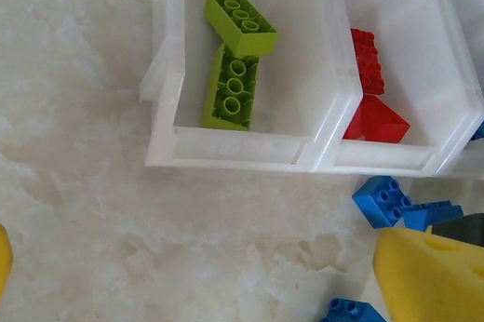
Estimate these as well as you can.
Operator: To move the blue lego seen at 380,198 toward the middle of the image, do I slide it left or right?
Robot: left
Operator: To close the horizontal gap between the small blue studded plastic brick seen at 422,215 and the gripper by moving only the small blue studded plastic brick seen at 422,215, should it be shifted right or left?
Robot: left
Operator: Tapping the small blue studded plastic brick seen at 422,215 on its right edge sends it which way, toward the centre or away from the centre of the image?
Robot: toward the centre
